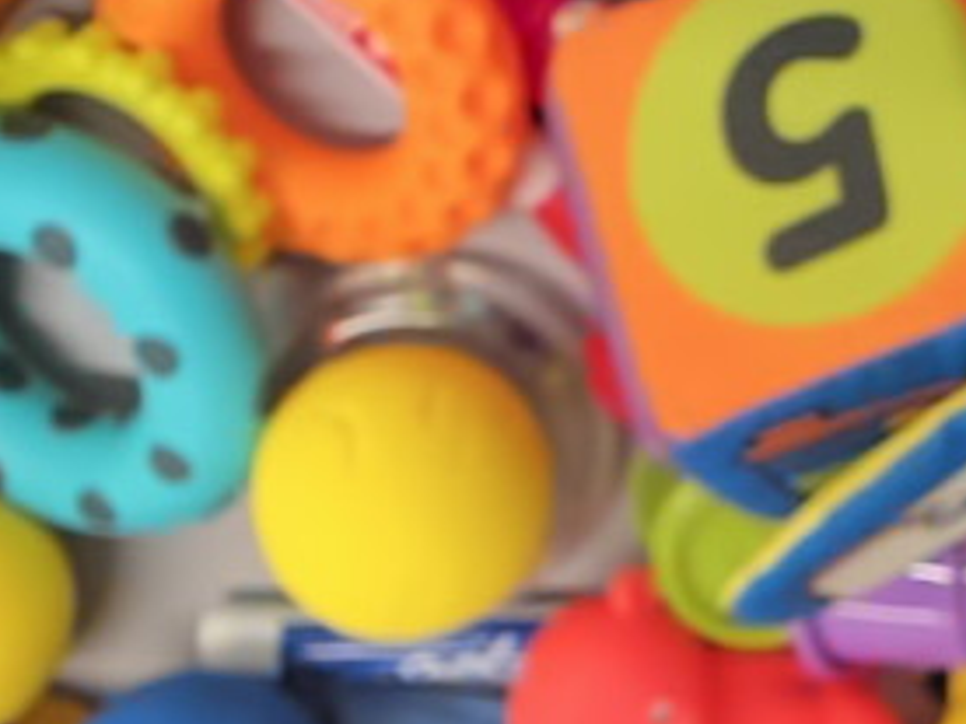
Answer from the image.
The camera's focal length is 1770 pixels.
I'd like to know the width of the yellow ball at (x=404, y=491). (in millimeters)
59 mm.

